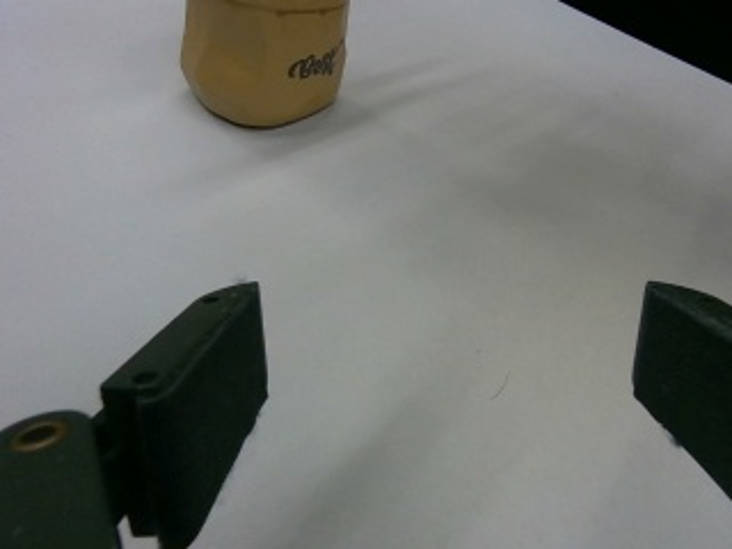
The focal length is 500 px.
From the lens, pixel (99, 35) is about 31 cm away.
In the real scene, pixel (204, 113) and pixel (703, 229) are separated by 28 cm, point to point.
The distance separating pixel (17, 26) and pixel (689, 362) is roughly 37 cm.
